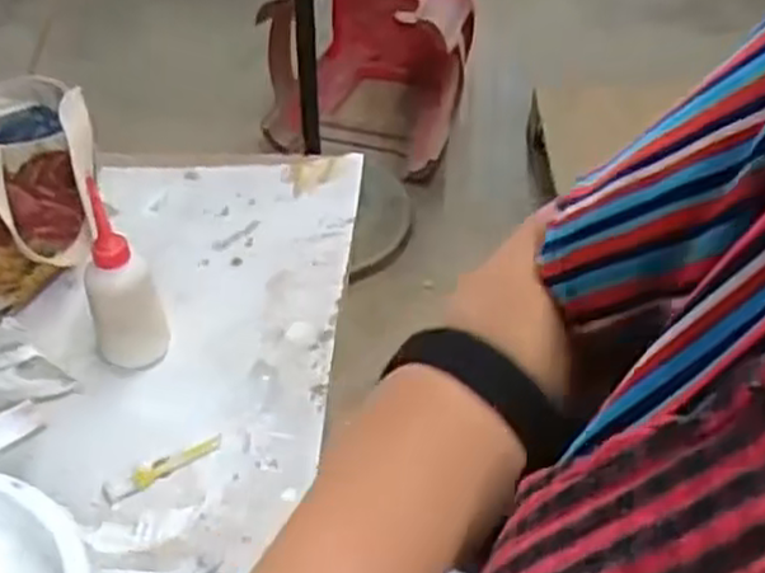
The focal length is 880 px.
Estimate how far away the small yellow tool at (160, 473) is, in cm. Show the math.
Opposite edges: (104, 499), (220, 435)
Real size parallel to the image plane ≈ 10.5 cm
Size in the image = √((220 - 104)² + (499 - 435)²) = 132 px
Distance = focal length × real size / size in the image = 880 × 10.5 / 132 = 70.0 cm
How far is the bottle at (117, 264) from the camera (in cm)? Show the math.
Opposite edges: (93, 178), (130, 371)
Real size parallel to the image plane ≈ 16.0 cm
Size in the image = √((130 - 93)² + (371 - 178)²) = 197 px
Distance = focal length × real size / size in the image = 880 × 16.0 / 197 = 71.5 cm
